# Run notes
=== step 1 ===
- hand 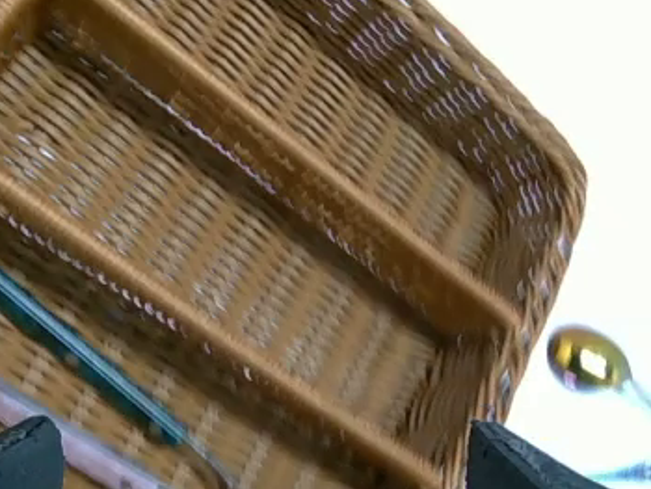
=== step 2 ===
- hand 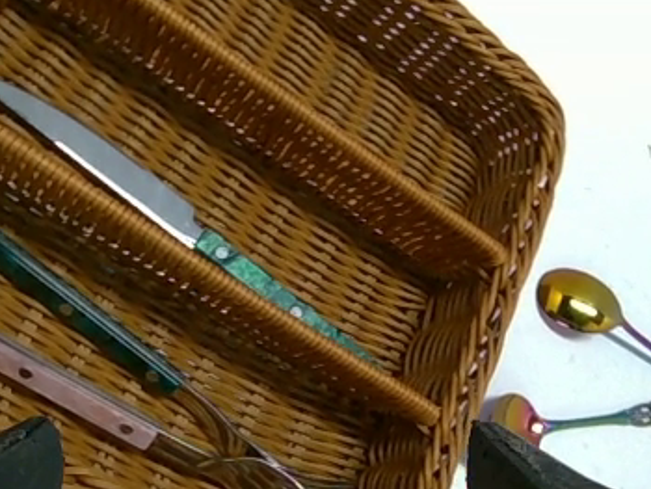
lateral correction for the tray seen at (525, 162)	Right.
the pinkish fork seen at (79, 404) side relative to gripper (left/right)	Left.
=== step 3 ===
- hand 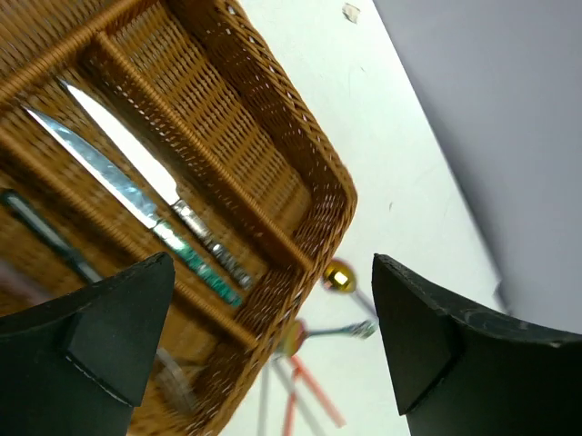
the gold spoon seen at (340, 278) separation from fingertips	31.9 centimeters.
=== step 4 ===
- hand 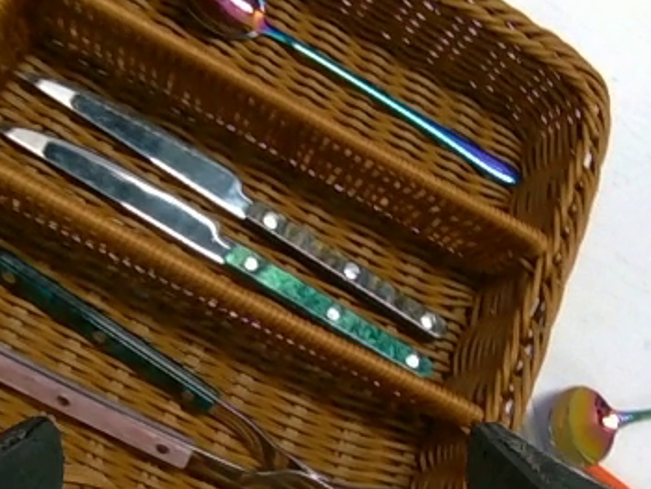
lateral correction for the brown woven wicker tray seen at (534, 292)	Right by 11.7 centimeters.
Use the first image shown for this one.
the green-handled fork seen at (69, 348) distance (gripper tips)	17.9 centimeters.
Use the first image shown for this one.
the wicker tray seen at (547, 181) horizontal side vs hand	Right.
